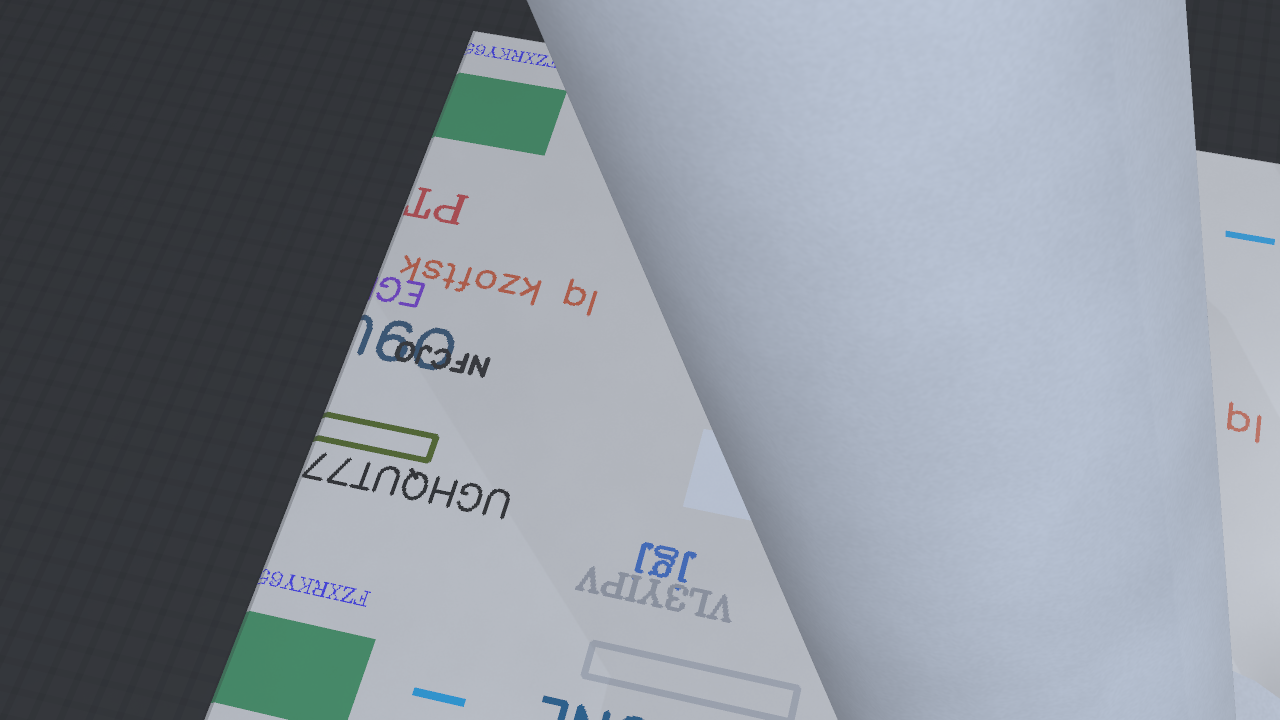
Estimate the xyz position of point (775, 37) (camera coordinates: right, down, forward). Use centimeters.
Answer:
(1.2, -3.0, 16.7)

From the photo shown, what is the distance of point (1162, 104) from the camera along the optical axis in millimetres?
197

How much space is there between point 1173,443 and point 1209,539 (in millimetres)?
36

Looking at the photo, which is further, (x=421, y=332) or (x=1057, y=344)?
(x=421, y=332)

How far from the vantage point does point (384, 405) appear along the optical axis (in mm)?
732

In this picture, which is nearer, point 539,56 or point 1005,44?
point 1005,44

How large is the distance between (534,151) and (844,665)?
54.0 centimetres

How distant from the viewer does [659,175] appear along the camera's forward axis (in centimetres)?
19.3

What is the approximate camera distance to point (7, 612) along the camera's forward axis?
5.326 ft

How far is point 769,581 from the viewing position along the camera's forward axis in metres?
0.69

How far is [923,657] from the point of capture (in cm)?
26.0

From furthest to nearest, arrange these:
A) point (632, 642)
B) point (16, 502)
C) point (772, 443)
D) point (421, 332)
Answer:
point (16, 502), point (421, 332), point (632, 642), point (772, 443)

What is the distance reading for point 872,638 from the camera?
0.26 m

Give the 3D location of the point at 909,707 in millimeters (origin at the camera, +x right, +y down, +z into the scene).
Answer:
(41, 53, 276)

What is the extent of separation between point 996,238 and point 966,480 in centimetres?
4.3

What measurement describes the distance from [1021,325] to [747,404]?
0.04 metres

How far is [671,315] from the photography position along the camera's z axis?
22.3 centimetres

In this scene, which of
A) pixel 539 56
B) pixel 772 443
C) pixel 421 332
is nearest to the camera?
pixel 772 443

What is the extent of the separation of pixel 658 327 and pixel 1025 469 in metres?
0.53

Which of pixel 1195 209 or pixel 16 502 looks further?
pixel 16 502

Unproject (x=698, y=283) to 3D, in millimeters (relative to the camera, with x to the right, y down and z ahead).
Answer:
(7, -9, 207)

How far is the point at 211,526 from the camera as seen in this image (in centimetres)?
165.9

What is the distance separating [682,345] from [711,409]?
13 millimetres
